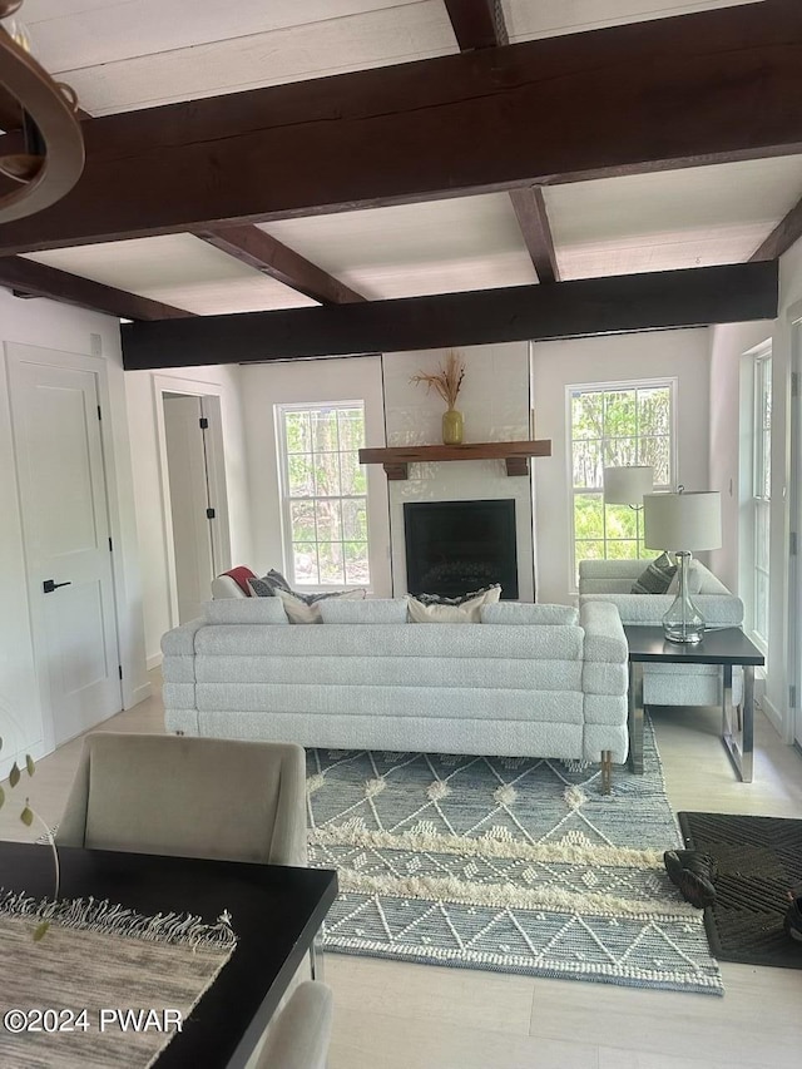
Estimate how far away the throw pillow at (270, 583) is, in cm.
497.7
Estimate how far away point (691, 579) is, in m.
4.21
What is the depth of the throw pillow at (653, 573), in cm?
457.0
